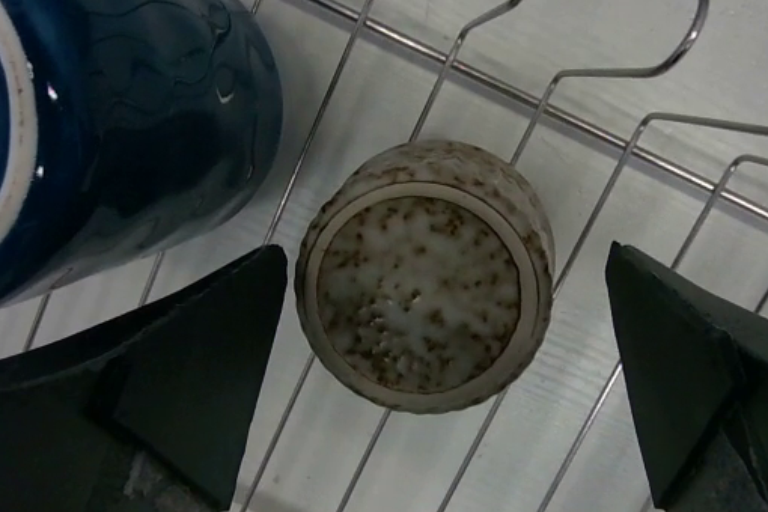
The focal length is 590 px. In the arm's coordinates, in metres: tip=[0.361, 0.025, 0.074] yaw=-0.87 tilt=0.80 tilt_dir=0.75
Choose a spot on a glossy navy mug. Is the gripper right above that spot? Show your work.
Glossy navy mug: at (119, 116)
Going straight down, the gripper lands at: (440, 291)
Error right in the picture ≈ -0.055 m
Error up in the picture ≈ 0.040 m
Picture right, in the arm's axes = (cos(yaw), sin(yaw)) = (cos(-0.87), sin(-0.87)) = (0.645, -0.764)
Picture up, in the arm's axes = (-sin(yaw), cos(yaw)) = (0.764, 0.645)
Move = error right × picture right + error up × picture up = -0.055 × (0.645, -0.764) + 0.040 × (0.764, 0.645) = (-0.005, 0.068) m
Goal = tip + move = (0.361, 0.025) + (-0.005, 0.068) = (0.356, 0.093) m
Distance to move = √((-0.005)² + 0.068²) = 0.068 m
Lined up (within 0.02 m)? 0.068 ≥ 0.02, so no
